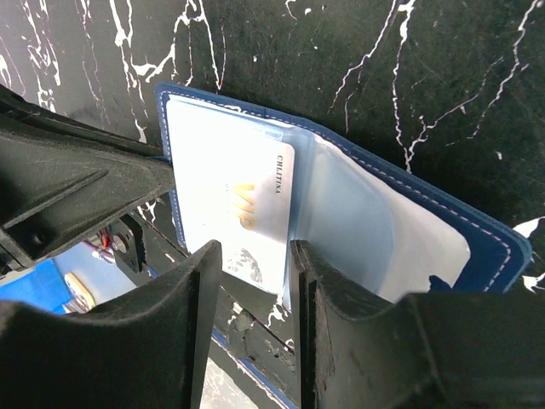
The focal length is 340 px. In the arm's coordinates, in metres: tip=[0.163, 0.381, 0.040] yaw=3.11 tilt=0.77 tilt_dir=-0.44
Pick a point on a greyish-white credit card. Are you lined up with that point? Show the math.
Greyish-white credit card: pixel (234, 209)
Spot straight below the gripper: (268, 235)
Offset right in the image ~ -0.019 m
Offset up in the image ~ 0.007 m
Image right, in the arm's axes = (cos(yaw), sin(yaw)) = (cos(3.11), sin(3.11)) = (-1.000, 0.032)
Image up, in the arm's axes = (-sin(yaw), cos(yaw)) = (-0.032, -1.000)
Move = offset right * image right + offset up * image up = -0.019 * (-1.000, 0.032) + 0.007 * (-0.032, -1.000) = (0.019, -0.008) m
Goal = tip + move = (0.163, 0.381) + (0.019, -0.008) = (0.182, 0.373) m
Length of the move = sqrt(0.019**2 + (-0.008)**2) = 0.021 m
Lined up (within 0.02 m)? 0.021 >= 0.02, so no
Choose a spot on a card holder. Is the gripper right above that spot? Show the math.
Card holder: pixel (383, 221)
Spot straight below the gripper: (268, 235)
Offset right in the image ~ 0.050 m
Offset up in the image ~ 0.033 m
Image right, in the arm's axes = (cos(yaw), sin(yaw)) = (cos(3.11), sin(3.11)) = (-1.000, 0.032)
Image up, in the arm's axes = (-sin(yaw), cos(yaw)) = (-0.032, -1.000)
Move = offset right * image right + offset up * image up = 0.050 * (-1.000, 0.032) + 0.033 * (-0.032, -1.000) = (-0.051, -0.031) m
Goal = tip + move = (0.163, 0.381) + (-0.051, -0.031) = (0.112, 0.350) m
Length of the move = sqrt((-0.051)**2 + (-0.031)**2) = 0.060 m
Lined up (within 0.02 m)? 0.060 >= 0.02, so no
